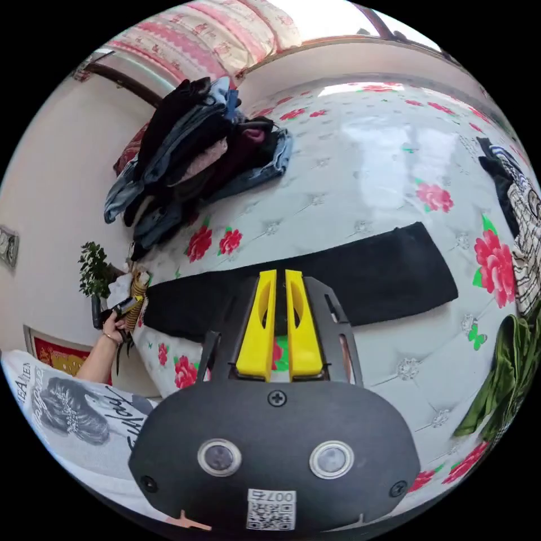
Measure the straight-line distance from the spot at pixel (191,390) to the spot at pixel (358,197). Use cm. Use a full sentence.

Measured point to point, the spot at pixel (191,390) and the spot at pixel (358,197) are 38.3 cm apart.

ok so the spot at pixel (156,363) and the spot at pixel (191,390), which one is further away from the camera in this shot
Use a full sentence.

Between the spot at pixel (191,390) and the spot at pixel (156,363), the one that lies farther from the camera is the spot at pixel (156,363).

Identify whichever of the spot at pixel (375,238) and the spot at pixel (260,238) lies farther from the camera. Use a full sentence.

Of the spot at pixel (375,238) and the spot at pixel (260,238), the more remote from the camera is the spot at pixel (260,238).

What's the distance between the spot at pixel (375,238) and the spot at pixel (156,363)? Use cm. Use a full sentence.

The distance separating the spot at pixel (375,238) and the spot at pixel (156,363) is roughly 82.2 cm.

